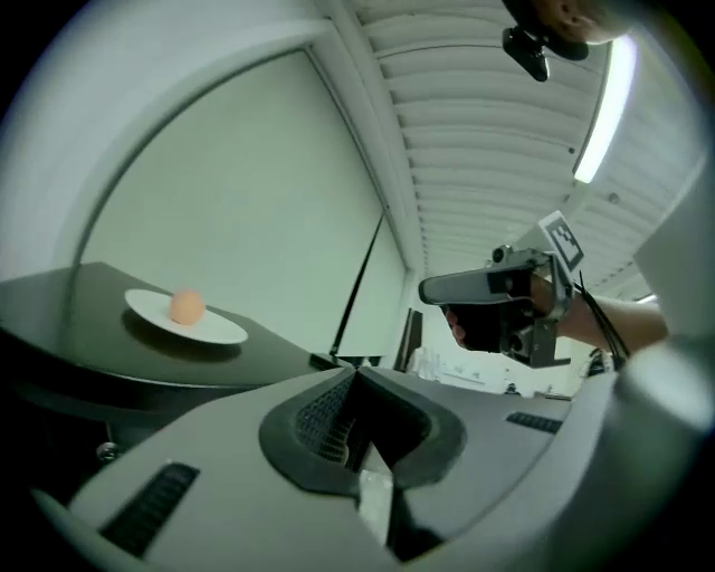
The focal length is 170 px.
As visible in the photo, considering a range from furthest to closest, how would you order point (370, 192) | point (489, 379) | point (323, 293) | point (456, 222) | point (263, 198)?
1. point (489, 379)
2. point (456, 222)
3. point (370, 192)
4. point (323, 293)
5. point (263, 198)

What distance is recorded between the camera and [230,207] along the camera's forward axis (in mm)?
569

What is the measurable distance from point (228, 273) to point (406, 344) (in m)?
2.928

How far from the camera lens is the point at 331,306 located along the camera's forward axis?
133.1cm

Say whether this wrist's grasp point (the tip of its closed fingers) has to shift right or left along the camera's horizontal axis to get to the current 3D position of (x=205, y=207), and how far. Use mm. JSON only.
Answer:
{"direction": "left", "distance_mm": 579}

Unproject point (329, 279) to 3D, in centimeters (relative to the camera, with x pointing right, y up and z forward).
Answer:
(-19.7, 4.7, 124.9)

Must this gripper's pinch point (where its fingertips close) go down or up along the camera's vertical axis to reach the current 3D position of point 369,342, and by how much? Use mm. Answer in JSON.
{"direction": "down", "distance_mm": 681}

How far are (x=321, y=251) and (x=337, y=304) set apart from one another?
492 mm

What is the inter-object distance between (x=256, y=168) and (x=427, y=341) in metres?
3.761

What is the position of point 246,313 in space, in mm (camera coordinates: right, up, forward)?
(-525, -131, 727)

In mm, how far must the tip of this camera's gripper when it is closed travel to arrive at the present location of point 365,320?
1859

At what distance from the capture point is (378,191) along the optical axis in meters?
1.652

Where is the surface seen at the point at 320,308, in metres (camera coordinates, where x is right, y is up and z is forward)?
(-0.259, -0.167, 1.216)

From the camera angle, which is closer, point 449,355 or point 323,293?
point 323,293

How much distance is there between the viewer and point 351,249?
144.6cm

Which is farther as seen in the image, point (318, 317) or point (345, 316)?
point (345, 316)

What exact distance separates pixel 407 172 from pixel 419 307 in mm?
2810

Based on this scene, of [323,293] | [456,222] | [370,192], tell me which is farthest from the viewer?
[456,222]

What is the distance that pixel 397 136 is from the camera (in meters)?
1.195

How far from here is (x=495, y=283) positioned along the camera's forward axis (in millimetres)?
106

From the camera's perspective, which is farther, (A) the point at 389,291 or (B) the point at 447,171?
(A) the point at 389,291

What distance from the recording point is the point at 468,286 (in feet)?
0.395

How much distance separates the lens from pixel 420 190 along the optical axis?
1802 mm

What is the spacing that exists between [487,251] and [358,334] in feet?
8.010

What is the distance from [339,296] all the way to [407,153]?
1.574 metres

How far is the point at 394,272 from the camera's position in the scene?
2.563 meters

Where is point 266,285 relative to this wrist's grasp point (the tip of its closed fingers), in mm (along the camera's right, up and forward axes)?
(-462, 57, 695)
